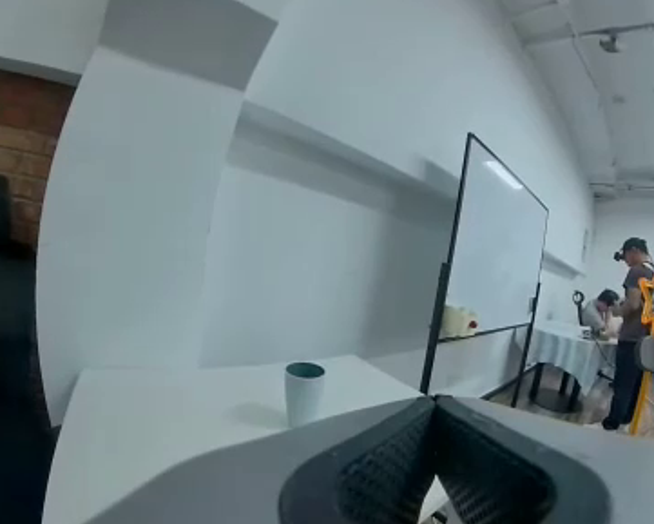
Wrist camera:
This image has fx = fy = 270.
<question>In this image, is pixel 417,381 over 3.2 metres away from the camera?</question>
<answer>no</answer>
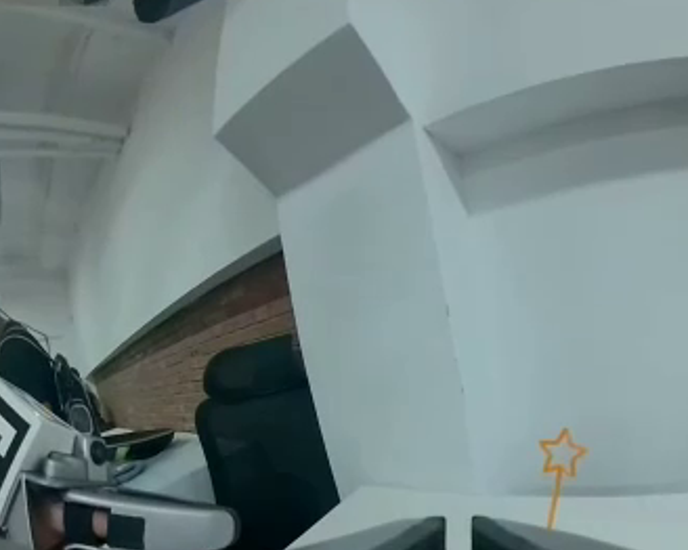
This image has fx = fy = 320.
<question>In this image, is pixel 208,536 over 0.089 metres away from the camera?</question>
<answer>yes</answer>
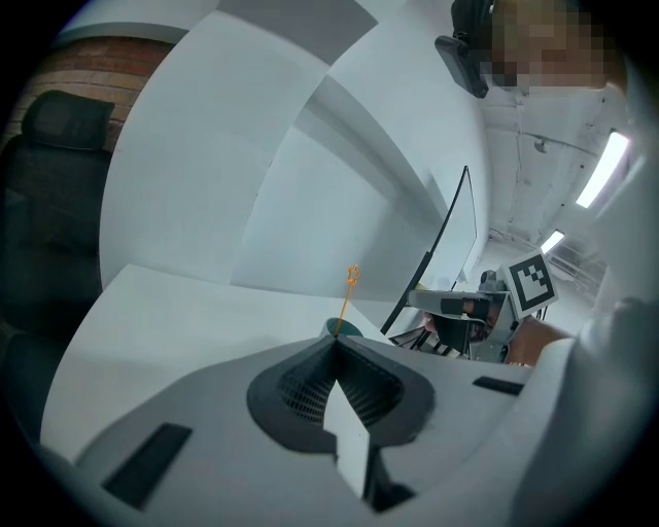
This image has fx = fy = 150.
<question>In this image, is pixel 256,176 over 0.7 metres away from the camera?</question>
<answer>no</answer>
